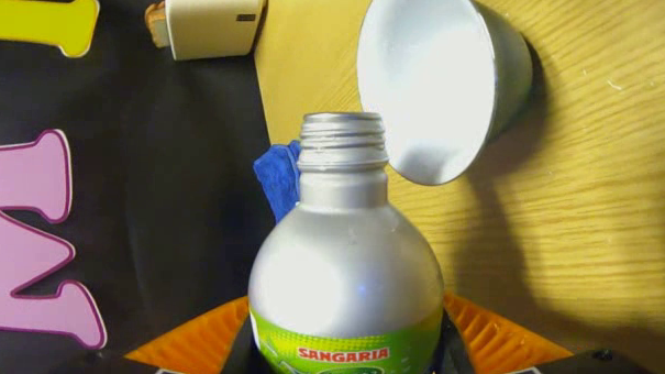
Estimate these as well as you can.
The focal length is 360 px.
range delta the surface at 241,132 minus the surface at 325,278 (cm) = 46.8
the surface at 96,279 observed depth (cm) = 38.8
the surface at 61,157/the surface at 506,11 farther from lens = surface at 61,157
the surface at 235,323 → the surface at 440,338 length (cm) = 7.2
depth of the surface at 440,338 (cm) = 11.0
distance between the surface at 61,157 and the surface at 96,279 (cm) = 19.9
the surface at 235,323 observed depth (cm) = 11.9
